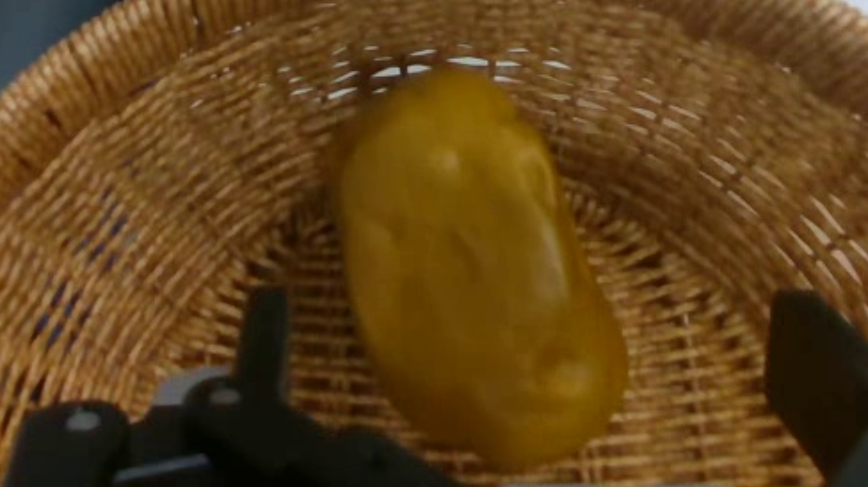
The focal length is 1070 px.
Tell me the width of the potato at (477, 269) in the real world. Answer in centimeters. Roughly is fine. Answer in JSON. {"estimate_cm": 5}
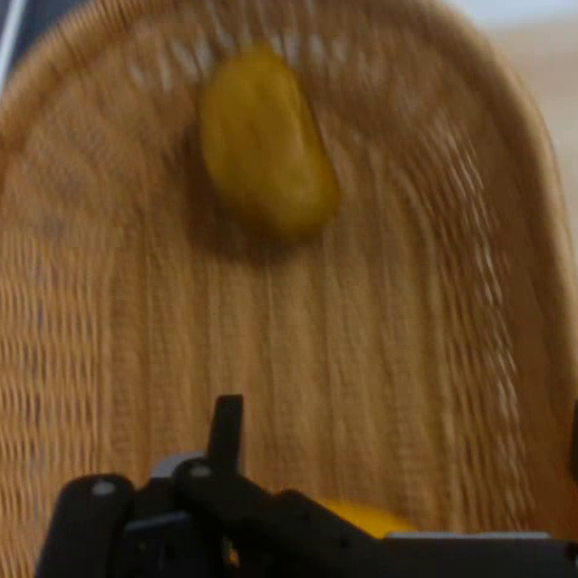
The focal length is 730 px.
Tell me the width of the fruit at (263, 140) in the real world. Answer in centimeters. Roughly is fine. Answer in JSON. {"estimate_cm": 5}
